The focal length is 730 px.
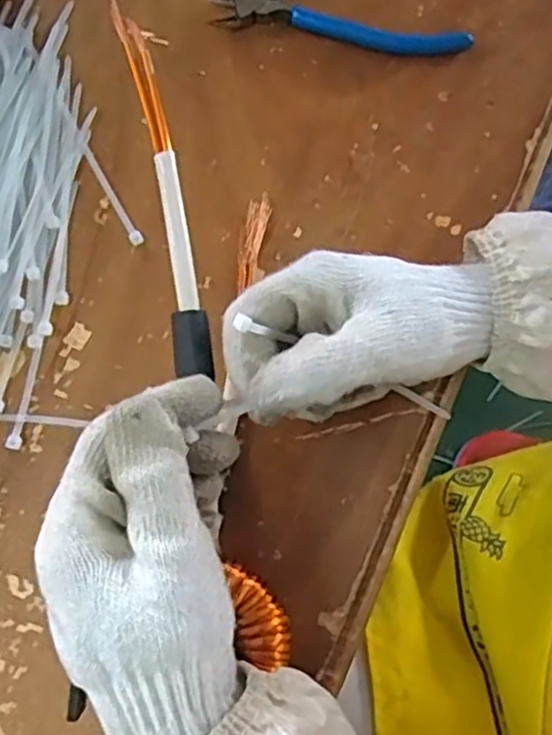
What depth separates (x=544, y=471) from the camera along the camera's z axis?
1.651ft

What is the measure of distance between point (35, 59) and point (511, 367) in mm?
313

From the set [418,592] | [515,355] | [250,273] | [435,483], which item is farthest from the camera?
[435,483]

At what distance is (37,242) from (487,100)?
0.26 m

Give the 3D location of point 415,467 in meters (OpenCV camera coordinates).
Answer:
(0.075, 0.053, 0.390)

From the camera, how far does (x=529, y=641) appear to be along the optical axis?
0.43 metres

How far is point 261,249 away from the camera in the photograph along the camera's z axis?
1.299ft

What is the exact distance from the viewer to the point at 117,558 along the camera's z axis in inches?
10.20

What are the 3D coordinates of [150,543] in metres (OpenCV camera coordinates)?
(-0.043, 0.061, 0.256)

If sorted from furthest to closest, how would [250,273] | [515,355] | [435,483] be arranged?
[435,483]
[250,273]
[515,355]

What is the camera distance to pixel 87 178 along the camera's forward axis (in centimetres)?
40.4

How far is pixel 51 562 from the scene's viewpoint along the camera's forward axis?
259mm

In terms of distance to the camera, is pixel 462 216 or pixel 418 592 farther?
pixel 418 592

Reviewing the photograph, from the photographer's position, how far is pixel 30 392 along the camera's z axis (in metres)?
0.38

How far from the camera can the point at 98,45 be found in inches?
16.48

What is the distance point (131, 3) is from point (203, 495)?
299 millimetres

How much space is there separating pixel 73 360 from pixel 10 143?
12.7 cm

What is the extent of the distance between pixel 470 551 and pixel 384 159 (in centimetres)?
25.9

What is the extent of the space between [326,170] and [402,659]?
0.960 feet

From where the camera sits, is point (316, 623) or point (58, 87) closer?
point (316, 623)

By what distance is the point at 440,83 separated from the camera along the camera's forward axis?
1.330 ft

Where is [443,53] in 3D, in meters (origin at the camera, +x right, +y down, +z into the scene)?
(0.096, -0.181, 0.407)

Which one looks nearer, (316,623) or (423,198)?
(316,623)
